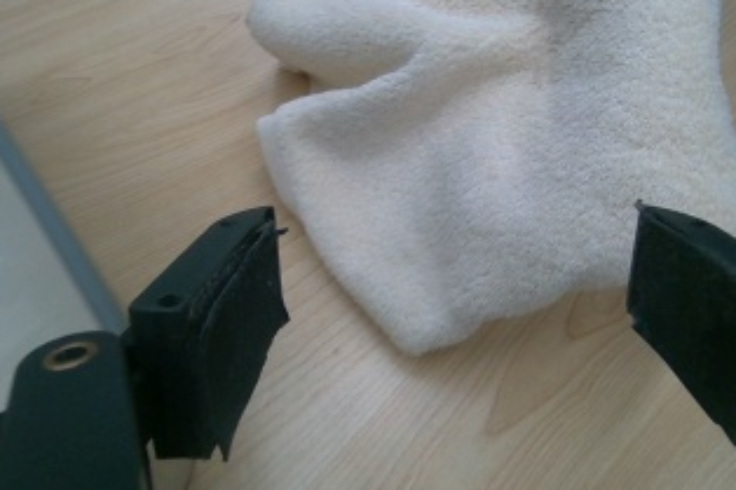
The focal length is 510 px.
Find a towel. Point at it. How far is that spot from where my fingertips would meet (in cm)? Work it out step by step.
Where the fingertips would meet: pixel (446, 242), depth ≈ 11.4 cm
Towel: pixel (505, 127), depth ≈ 20.8 cm
Ahead = object depth - fingertip depth = 20.8 - 11.4 = 9.4 cm
Right of the fingertips ≈ 3.2 cm
Down from the fingertips ≈ -4.1 cm
Straight-line distance = sqrt(ahead^2 + right^2 + down^2) = sqrt(9.4^2 + 3.2^2 + (-4.1)^2) = 10.7 cm
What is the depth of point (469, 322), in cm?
20.0
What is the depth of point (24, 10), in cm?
32.4
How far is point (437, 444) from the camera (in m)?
0.197
